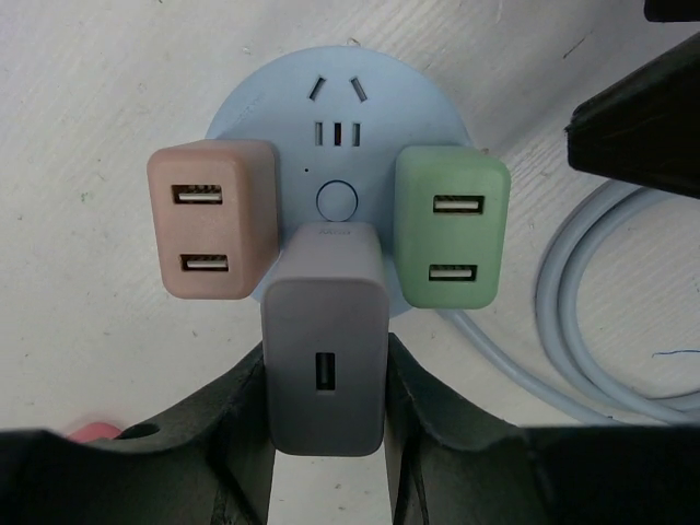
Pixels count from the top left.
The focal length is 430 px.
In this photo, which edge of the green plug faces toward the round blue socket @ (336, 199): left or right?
left
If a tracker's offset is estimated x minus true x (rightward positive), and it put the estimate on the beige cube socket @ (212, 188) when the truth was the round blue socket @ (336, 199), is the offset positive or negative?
negative
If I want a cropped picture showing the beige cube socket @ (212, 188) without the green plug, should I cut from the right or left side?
right
